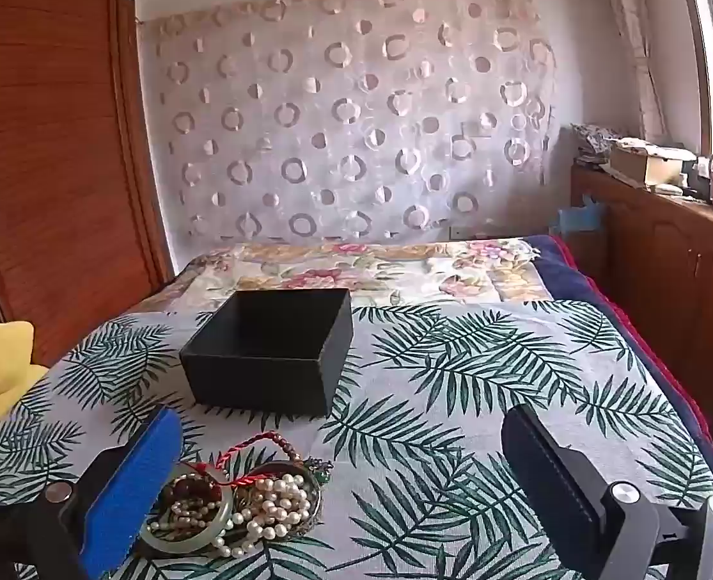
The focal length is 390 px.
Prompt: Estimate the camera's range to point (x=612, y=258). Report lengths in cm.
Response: approximately 161.9 centimeters

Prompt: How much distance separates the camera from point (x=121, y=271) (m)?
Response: approximately 1.199 meters

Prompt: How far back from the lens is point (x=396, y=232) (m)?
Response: approximately 2.236 meters

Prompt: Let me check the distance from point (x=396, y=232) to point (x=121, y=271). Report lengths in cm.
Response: approximately 149.8 centimeters

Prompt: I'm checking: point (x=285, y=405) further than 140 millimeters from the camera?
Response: yep

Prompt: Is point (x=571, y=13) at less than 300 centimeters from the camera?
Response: yep

